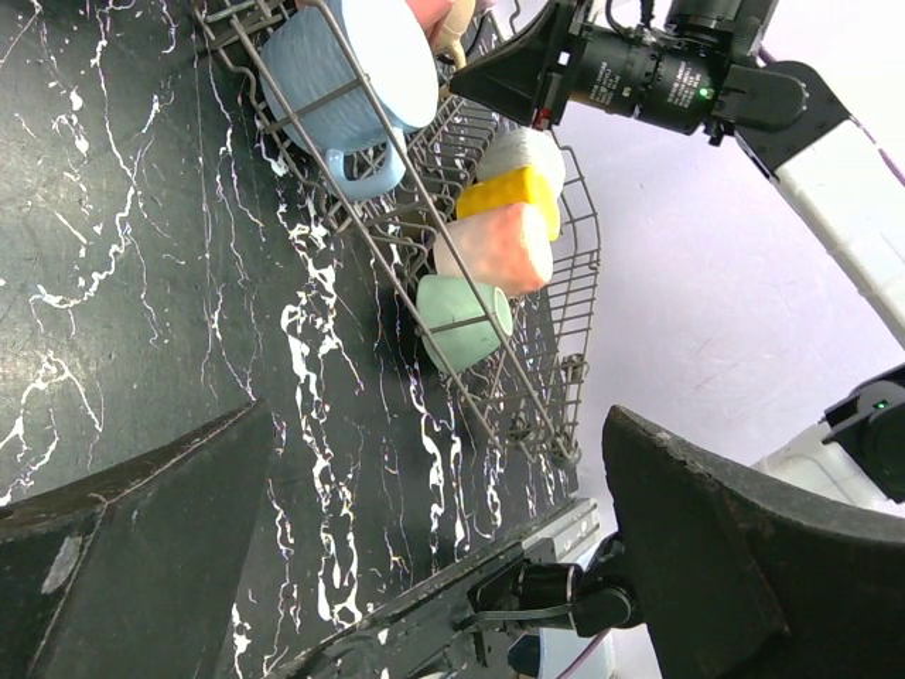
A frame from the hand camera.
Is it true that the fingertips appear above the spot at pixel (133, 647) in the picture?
yes
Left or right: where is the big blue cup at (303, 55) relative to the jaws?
left
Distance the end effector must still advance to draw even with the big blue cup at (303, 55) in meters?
0.276 m
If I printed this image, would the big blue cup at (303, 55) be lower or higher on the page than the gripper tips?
higher
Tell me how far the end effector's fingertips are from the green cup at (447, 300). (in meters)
0.308 m
